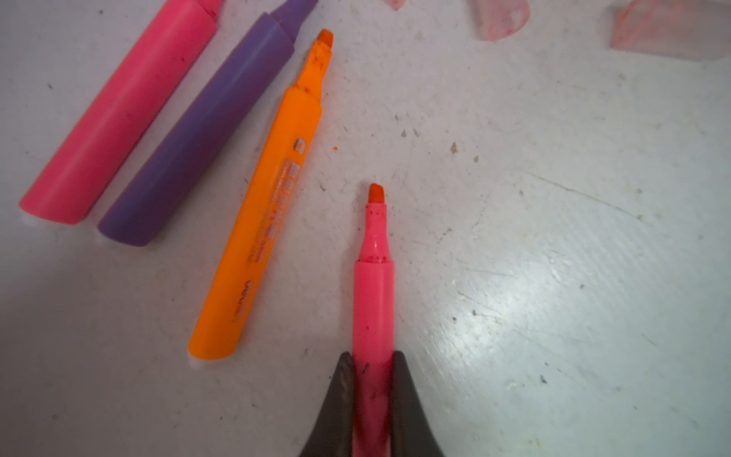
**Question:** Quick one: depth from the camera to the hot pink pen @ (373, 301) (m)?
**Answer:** ~0.088 m

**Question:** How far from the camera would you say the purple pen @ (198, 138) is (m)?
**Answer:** ~0.093 m

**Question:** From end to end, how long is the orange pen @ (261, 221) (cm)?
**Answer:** ~11.8 cm

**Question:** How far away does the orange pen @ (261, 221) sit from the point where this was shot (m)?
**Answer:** ~0.088 m

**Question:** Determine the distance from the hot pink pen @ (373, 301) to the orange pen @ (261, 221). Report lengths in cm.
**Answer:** ~4.7 cm

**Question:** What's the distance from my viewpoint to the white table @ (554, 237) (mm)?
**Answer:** ~98 mm

